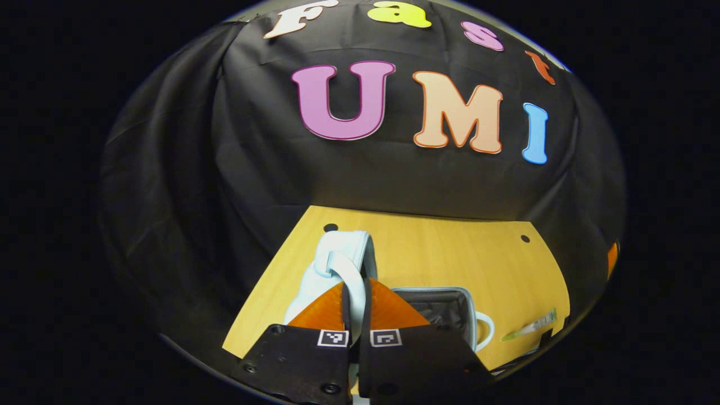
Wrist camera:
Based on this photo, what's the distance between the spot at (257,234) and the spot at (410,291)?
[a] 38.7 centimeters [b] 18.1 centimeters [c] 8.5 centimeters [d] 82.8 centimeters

d

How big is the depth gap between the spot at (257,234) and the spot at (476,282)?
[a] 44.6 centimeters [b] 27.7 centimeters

a

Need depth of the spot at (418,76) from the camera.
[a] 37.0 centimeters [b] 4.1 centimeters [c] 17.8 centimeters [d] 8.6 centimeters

a

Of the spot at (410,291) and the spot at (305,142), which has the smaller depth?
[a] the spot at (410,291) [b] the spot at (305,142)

a

